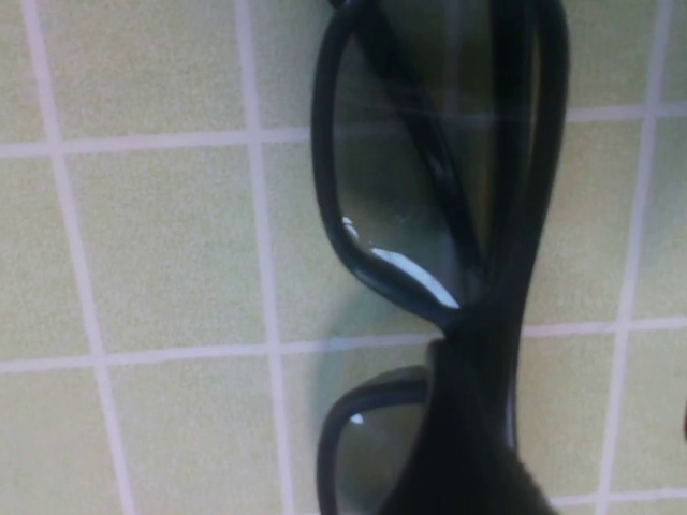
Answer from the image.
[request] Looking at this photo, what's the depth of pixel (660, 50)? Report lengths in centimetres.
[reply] Looks like 14 cm.
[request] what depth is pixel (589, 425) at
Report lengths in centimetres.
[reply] Roughly 17 cm from the viewpoint.
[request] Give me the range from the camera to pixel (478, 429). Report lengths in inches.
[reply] 3 in or so.
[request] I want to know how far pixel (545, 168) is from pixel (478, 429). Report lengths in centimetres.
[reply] About 8 cm.
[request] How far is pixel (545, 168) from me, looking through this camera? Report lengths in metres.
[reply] Somewhere near 0.14 m.
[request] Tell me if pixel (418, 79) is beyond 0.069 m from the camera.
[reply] Yep.
